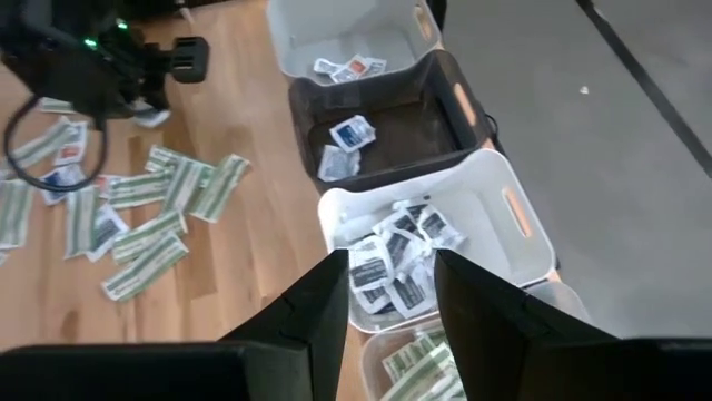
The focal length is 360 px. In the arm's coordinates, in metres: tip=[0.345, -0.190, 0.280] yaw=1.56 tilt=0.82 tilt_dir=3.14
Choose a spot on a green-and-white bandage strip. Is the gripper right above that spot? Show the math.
Green-and-white bandage strip: at (208, 206)
Where the gripper would land: (376, 343)
Offset right in the picture ≈ -0.196 m
Offset up in the picture ≈ 0.150 m
Picture right, in the arm's axes = (cos(yaw), sin(yaw)) = (cos(1.56), sin(1.56)) = (0.011, 1.000)
Picture up, in the arm's axes = (-sin(yaw), cos(yaw)) = (-1.000, 0.011)
Move = offset right · picture right + offset up · picture up = -0.196 · (0.011, 1.000) + 0.150 · (-1.000, 0.011) = (-0.152, -0.194) m
Goal = tip + move = (0.345, -0.190) + (-0.152, -0.194) = (0.193, -0.384) m
Length of the move = √((-0.152)² + (-0.194)²) = 0.246 m
Lined up (within 0.02 m)? 0.246 ≥ 0.02, so no
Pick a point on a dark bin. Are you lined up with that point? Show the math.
Dark bin: at (406, 101)
Where the gripper would land: (376, 343)
Offset right in the picture ≈ 0.045 m
Offset up in the picture ≈ 0.300 m
Picture right, in the arm's axes = (cos(yaw), sin(yaw)) = (cos(1.56), sin(1.56)) = (0.011, 1.000)
Picture up, in the arm's axes = (-sin(yaw), cos(yaw)) = (-1.000, 0.011)
Move = offset right · picture right + offset up · picture up = 0.045 · (0.011, 1.000) + 0.300 · (-1.000, 0.011) = (-0.300, 0.048) m
Goal = tip + move = (0.345, -0.190) + (-0.300, 0.048) = (0.045, -0.142) m
Length of the move = √((-0.300)² + 0.048²) = 0.304 m
Lined up (within 0.02 m)? 0.304 ≥ 0.02, so no
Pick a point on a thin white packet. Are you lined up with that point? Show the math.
Thin white packet: at (352, 133)
Where the gripper would land: (376, 343)
Offset right in the picture ≈ -0.028 m
Offset up in the picture ≈ 0.248 m
Picture right, in the arm's axes = (cos(yaw), sin(yaw)) = (cos(1.56), sin(1.56)) = (0.011, 1.000)
Picture up, in the arm's axes = (-sin(yaw), cos(yaw)) = (-1.000, 0.011)
Move = offset right · picture right + offset up · picture up = -0.028 · (0.011, 1.000) + 0.248 · (-1.000, 0.011) = (-0.248, -0.025) m
Goal = tip + move = (0.345, -0.190) + (-0.248, -0.025) = (0.097, -0.215) m
Length of the move = √((-0.248)² + (-0.025)²) = 0.249 m
Lined up (within 0.02 m)? 0.249 ≥ 0.02, so no
